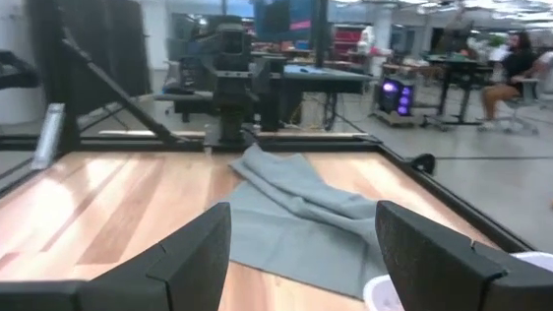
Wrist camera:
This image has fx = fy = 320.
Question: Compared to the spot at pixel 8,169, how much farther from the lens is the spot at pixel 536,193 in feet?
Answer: 7.2 ft.

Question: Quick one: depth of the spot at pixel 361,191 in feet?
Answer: 1.9 ft.

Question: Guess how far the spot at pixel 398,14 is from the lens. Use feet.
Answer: 16.1 ft.

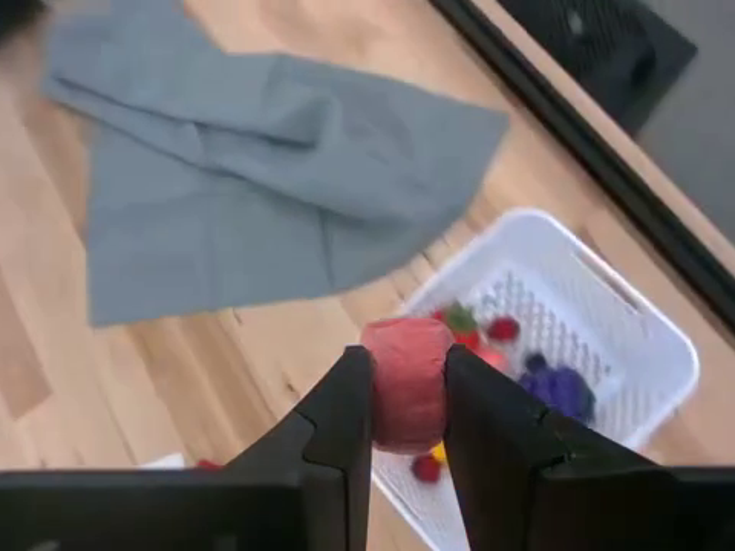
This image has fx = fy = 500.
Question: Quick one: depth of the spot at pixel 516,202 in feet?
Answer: 1.4 ft.

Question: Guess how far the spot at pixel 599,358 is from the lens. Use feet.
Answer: 1.2 ft.

